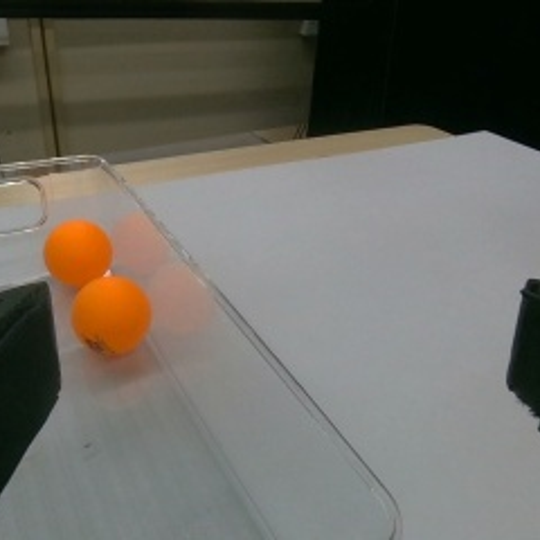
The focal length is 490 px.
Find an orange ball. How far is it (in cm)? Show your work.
Position in the image: (77, 253)
Endpoints: (47, 267), (107, 236)
Apparent size = sqrt((107 - 47)^2 + (267 - 236)^2) = 68 px
Physical size ≈ 3.9 cm
Depth = focal length * physical size / apparent size = 490 * 3.9 / 68 = 28.1 cm
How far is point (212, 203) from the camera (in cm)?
42.2
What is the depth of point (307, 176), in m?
0.486
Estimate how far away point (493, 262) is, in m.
0.379
